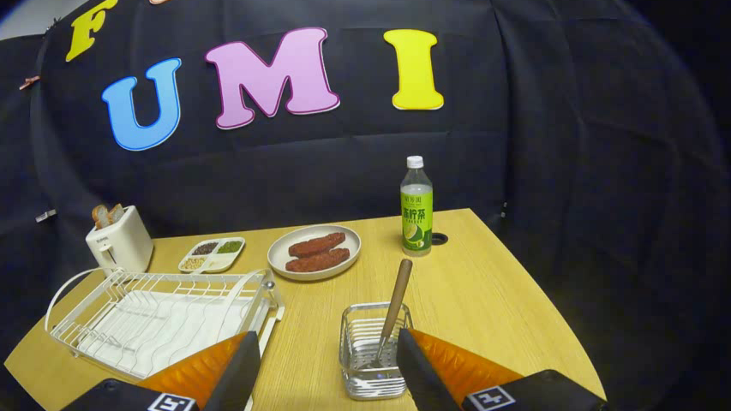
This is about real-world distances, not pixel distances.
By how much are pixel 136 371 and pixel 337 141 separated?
2.471 ft

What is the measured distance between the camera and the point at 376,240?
0.612 metres

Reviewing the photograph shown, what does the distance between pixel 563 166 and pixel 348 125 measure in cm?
64.1

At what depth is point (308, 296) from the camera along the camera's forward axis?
0.453m

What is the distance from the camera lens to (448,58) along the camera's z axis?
0.699 meters

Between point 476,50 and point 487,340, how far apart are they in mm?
875

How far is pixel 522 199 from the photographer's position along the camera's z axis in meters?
0.847

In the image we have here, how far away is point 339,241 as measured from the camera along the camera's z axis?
60.2 centimetres

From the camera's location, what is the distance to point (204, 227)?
765mm

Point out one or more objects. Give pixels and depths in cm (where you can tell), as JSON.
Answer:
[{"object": "small clear basket", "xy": [365, 376]}, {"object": "white toaster", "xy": [119, 241], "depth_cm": 46.5}, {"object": "wooden table", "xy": [476, 307], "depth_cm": 38.1}, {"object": "green-labelled bottle", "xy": [416, 209], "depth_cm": 50.0}, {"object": "small divided dish", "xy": [212, 254], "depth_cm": 58.6}, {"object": "wooden handle", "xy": [398, 294], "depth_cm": 28.0}]

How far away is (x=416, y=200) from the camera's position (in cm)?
49.4

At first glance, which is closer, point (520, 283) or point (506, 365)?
point (506, 365)

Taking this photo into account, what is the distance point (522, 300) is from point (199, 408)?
0.450 meters

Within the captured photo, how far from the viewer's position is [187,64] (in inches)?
22.77

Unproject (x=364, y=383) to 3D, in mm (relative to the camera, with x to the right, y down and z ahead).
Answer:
(6, 213, 239)

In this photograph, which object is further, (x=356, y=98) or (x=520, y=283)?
(x=356, y=98)

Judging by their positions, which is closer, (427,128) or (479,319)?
(479,319)

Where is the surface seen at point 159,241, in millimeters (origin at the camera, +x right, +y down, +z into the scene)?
(-647, 123, 709)
